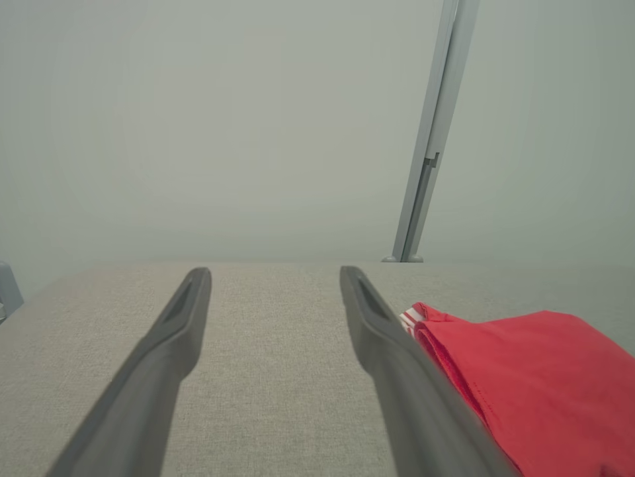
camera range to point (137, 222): 70.6cm
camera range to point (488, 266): 56.4cm
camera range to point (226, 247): 77.5cm
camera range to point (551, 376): 27.9cm
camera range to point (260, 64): 63.9cm
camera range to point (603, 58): 75.6cm
